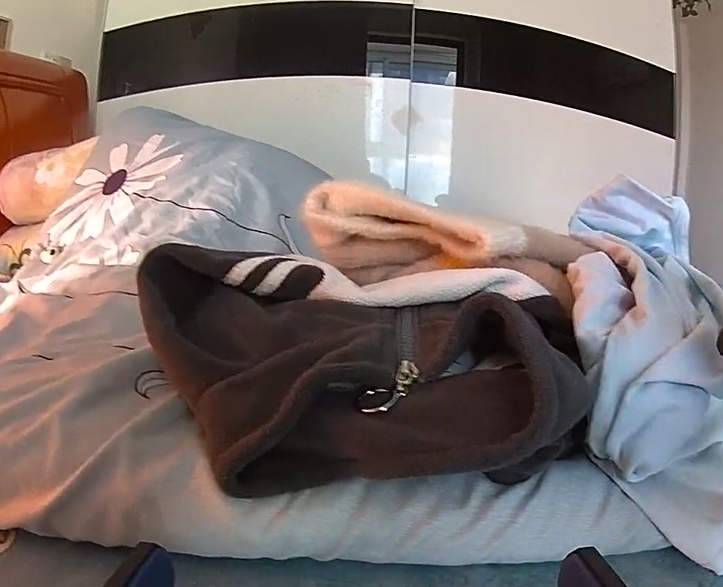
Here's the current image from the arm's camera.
### is the brown fleece jacket at (355,377) further away than 11 centimetres from cam
yep

### Looking at this photo, what's the depth of the folded floral duvet at (52,377)? (in cm)
about 26.1 centimetres

### Range to the spot at (207,446)? (in cm)
about 20.5 centimetres

